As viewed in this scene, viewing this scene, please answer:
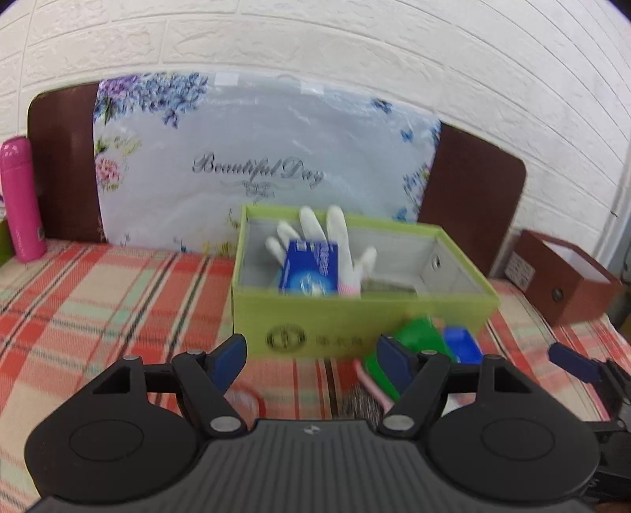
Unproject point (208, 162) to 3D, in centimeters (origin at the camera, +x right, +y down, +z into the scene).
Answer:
(-13.5, -13.7, 35.0)

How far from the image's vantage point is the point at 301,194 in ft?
1.274

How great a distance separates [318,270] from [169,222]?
0.241 metres

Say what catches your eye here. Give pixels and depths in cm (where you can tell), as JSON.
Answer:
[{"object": "pink bottle", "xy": [21, 197]}, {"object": "lime green open box", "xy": [355, 315], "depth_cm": 24.9}, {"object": "brown open box", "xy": [568, 284]}, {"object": "blue tablet box", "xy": [309, 268], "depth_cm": 29.9}, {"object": "blue block", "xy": [461, 343], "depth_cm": 26.0}, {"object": "pink-handled brush", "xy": [370, 390], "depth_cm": 21.4}]

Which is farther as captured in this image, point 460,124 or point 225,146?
point 460,124

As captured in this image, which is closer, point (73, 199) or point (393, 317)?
point (393, 317)

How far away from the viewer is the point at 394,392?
0.687 ft

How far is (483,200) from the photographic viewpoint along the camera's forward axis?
422mm

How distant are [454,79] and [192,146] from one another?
39.1cm

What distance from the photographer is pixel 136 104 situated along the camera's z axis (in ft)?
0.949

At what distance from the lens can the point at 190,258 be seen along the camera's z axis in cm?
39.5

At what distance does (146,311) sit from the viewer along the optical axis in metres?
0.288

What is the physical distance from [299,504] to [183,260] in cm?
39.2

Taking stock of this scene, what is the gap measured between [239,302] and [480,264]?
0.464 m

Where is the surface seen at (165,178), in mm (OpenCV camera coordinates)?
(-197, -120, 351)

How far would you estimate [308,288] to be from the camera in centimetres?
27.7

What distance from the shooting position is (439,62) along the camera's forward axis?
320mm

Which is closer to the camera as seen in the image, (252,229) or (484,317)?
(484,317)
